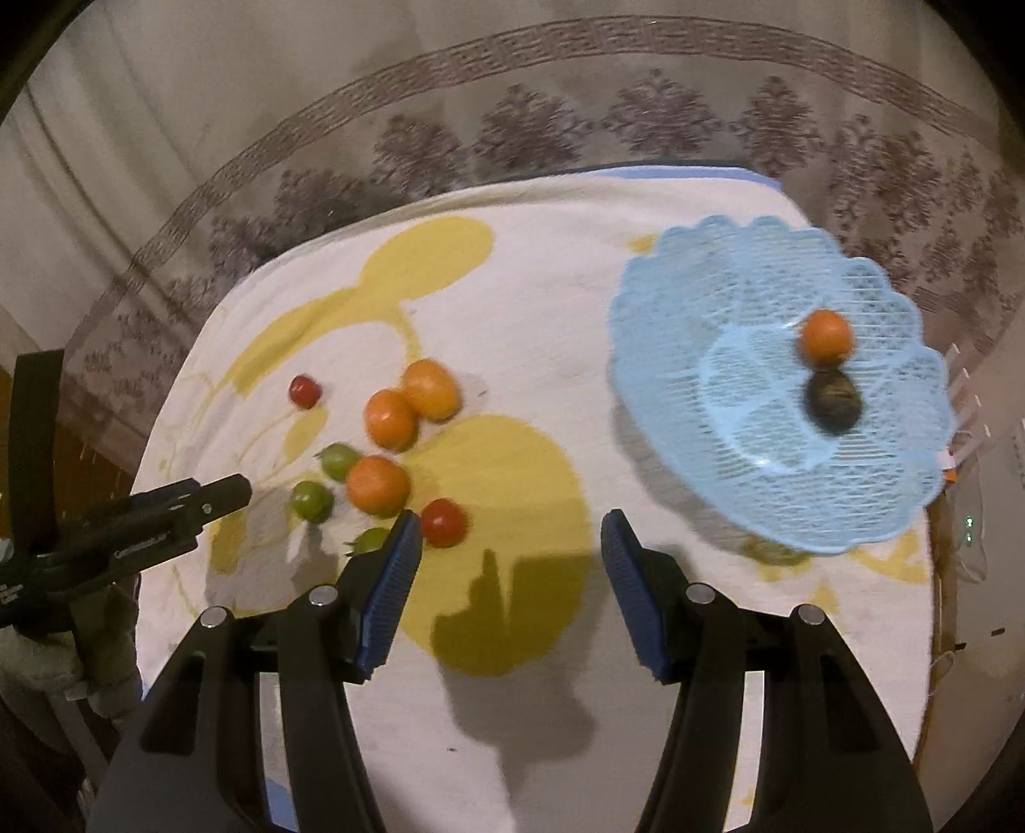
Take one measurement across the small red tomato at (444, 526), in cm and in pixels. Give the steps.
Actual size: about 2.8 cm
Opposite edges: (442, 498), (446, 547)
Size in pixels = sqrt((446 - 442)^2 + (547 - 498)^2) = 49 px
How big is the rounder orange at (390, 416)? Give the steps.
Actual size: about 3.9 cm
Opposite edges: (390, 390), (390, 450)
Size in pixels = 450 - 390 = 60 px
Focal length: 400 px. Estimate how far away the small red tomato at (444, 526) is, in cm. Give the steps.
Depth = focal length * actual size / size in pixels = 400 * 2.8 / 49 = 22.9 cm
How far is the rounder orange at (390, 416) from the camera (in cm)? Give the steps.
Depth = focal length * actual size / size in pixels = 400 * 3.9 / 60 = 26.0 cm
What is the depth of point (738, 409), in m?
0.202
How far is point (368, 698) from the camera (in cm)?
18.5
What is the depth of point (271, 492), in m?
0.281
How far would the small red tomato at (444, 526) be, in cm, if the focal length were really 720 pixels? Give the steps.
Depth = focal length * actual size / size in pixels = 720 * 2.8 / 49 = 41.1 cm
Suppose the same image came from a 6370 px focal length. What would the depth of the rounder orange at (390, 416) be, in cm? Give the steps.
Depth = focal length * actual size / size in pixels = 6370 * 3.9 / 60 = 414.1 cm
